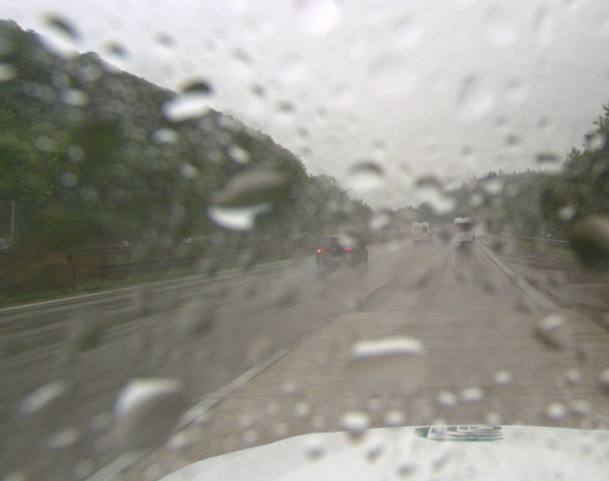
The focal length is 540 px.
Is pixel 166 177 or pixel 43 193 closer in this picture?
pixel 43 193

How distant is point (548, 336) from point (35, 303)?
43.1 feet

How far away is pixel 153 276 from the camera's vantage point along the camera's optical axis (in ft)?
68.7

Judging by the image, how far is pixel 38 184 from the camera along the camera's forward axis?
54531mm

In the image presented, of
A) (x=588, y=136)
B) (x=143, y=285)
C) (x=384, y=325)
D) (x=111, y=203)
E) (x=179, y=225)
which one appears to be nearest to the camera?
(x=384, y=325)

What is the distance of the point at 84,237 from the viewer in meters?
59.2

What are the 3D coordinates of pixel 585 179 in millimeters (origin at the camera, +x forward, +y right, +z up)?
(38614, 22029, 4731)

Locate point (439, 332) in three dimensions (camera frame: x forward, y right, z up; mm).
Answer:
(7664, 1972, -1316)

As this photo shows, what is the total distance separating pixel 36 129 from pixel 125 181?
9.82 m

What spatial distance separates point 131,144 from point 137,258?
6123 cm

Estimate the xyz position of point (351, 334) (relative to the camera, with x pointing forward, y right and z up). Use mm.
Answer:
(8128, 760, -1357)

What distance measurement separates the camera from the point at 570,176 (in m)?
43.4

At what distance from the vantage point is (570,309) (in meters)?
9.02

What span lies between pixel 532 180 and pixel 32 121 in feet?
201

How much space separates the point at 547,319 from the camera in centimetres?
817

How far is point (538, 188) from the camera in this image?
59718 mm

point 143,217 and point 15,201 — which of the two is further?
point 143,217

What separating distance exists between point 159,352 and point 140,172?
229 feet

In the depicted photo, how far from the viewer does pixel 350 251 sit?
21957 millimetres

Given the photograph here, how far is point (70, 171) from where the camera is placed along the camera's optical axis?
199 feet

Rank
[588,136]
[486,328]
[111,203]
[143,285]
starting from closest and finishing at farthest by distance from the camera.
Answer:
[486,328], [143,285], [588,136], [111,203]

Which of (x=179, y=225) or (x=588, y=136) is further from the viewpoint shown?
(x=179, y=225)

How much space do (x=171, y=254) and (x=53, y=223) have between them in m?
35.2
